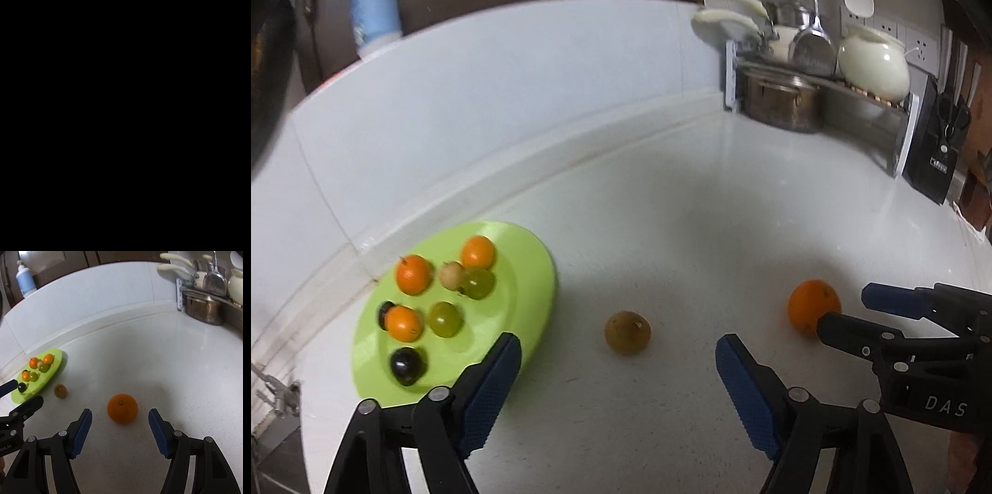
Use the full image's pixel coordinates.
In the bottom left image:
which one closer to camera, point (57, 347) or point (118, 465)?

point (118, 465)

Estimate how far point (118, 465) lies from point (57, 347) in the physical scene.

approximately 428 mm

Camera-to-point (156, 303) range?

approximately 417 mm

